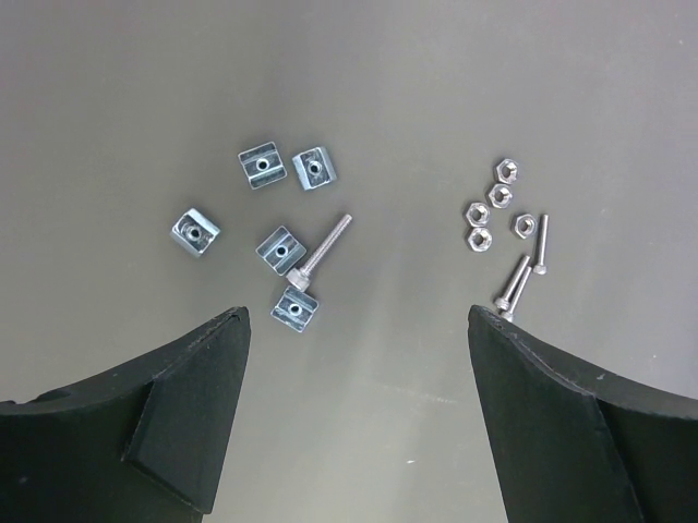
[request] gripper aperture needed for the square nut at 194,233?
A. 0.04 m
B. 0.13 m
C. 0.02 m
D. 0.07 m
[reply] C. 0.02 m
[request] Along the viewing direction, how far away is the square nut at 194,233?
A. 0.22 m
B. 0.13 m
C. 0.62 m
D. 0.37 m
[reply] A. 0.22 m
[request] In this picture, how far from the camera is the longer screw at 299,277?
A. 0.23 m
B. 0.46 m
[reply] A. 0.23 m
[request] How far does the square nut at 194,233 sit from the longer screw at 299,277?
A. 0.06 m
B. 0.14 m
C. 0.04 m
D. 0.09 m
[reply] A. 0.06 m
